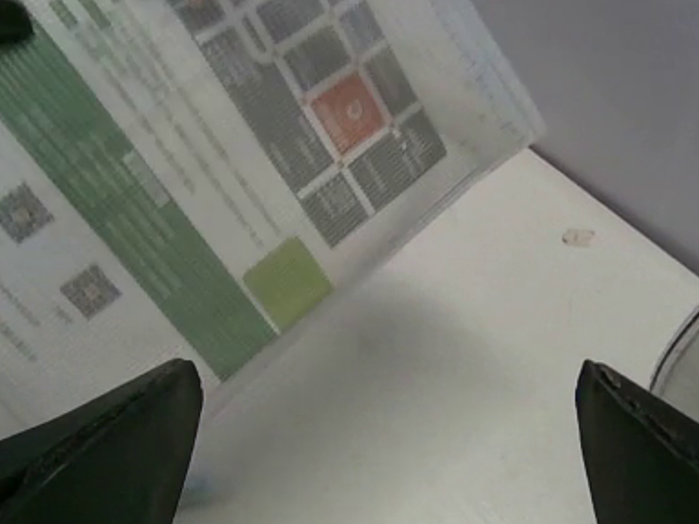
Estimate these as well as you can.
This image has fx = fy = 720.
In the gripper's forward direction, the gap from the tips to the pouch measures 20.1 centimetres.
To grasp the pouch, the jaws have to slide left.
